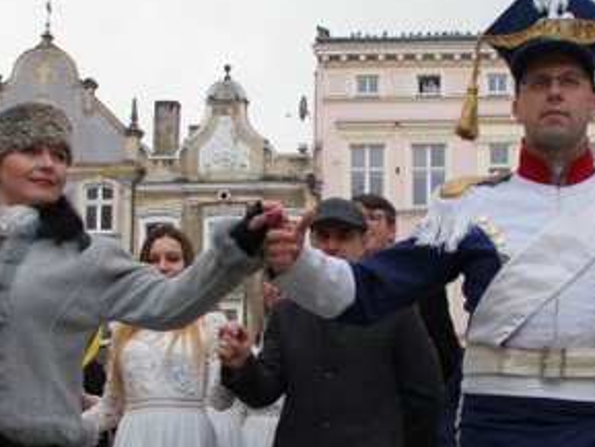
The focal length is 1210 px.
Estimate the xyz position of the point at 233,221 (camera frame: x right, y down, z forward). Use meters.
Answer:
(-0.16, 0.00, 3.08)

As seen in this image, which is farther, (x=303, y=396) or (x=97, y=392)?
(x=97, y=392)

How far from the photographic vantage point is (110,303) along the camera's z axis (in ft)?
11.8

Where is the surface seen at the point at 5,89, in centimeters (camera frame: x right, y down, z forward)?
(-1069, -485, 4579)

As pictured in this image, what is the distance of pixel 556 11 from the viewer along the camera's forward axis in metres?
3.48

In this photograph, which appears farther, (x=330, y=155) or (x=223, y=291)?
(x=330, y=155)

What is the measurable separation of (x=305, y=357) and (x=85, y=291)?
6.02 feet

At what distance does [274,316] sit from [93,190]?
39.5 m

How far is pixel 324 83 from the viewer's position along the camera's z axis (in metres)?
43.1

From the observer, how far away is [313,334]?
5320mm

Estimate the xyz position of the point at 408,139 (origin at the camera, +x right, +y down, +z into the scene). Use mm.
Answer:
(3906, -2937, 42505)

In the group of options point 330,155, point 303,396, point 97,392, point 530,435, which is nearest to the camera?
point 530,435

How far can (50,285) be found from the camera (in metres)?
3.56

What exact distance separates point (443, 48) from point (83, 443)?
1587 inches

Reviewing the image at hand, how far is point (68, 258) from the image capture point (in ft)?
11.9

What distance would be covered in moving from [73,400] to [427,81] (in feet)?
132

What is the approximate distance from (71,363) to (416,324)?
2.25 metres

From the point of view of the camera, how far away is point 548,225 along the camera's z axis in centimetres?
337

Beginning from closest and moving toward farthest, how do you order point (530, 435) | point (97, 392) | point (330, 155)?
1. point (530, 435)
2. point (97, 392)
3. point (330, 155)

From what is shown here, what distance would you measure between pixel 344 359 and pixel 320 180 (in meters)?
37.6

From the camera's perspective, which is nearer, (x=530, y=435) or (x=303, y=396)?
(x=530, y=435)

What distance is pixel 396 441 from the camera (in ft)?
17.0

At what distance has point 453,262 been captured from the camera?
3.44m
